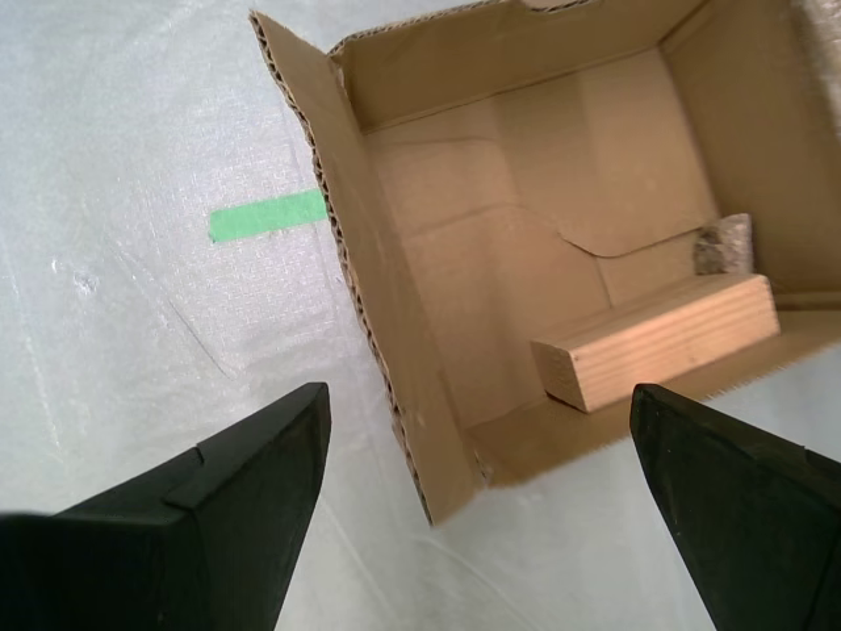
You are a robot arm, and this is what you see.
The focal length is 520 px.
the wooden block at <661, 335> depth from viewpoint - 0.253 metres
